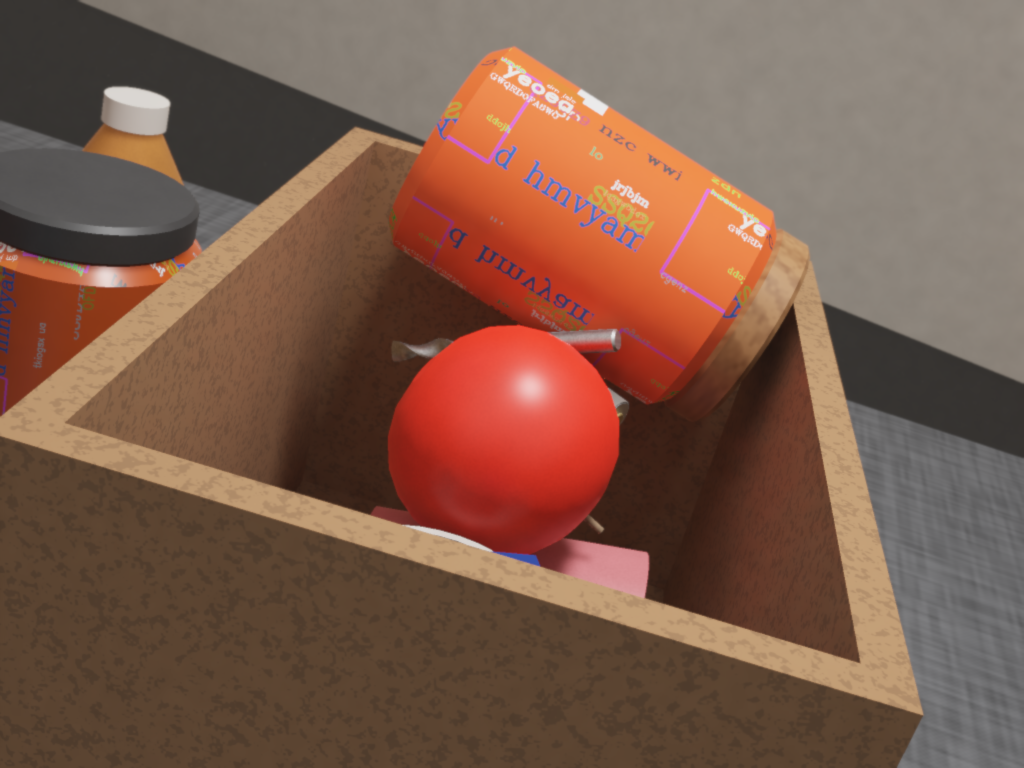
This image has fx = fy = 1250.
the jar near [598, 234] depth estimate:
43.2 cm.
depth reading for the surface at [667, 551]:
57.7 cm.
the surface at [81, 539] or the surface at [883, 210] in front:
The surface at [81, 539].
